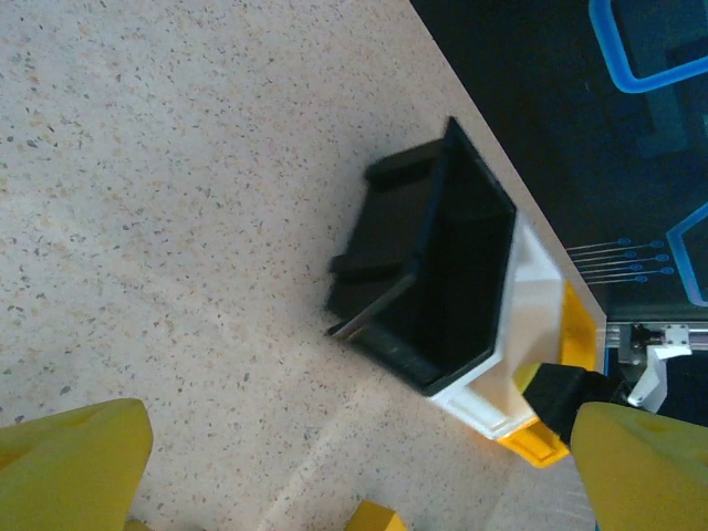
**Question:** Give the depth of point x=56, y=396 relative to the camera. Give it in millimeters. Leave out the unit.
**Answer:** 192

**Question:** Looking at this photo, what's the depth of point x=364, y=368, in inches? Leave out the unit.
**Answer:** 13.3

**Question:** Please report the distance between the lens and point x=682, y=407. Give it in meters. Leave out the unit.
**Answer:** 0.744

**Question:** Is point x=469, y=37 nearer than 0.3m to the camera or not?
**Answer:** no

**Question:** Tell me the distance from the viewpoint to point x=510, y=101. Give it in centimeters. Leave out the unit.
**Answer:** 50.8

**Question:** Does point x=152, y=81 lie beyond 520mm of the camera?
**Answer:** no

